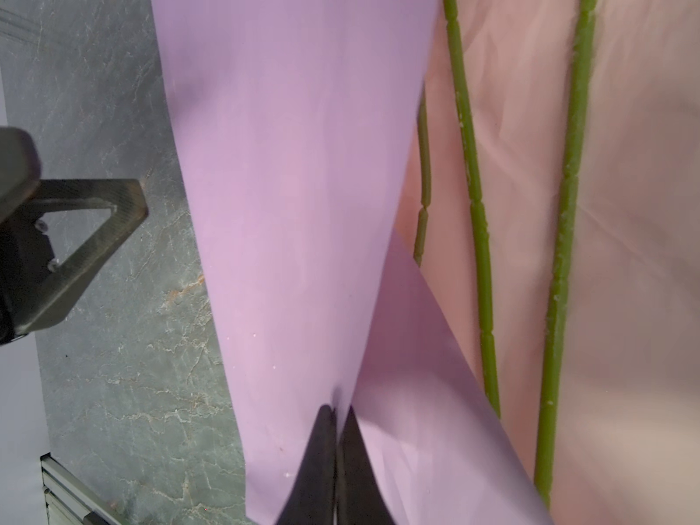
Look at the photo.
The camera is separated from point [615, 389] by 110 millimetres.
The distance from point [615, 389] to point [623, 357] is 11 millimetres.
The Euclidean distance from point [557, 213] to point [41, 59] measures 589 millimetres.
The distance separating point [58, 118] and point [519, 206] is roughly 508 millimetres.
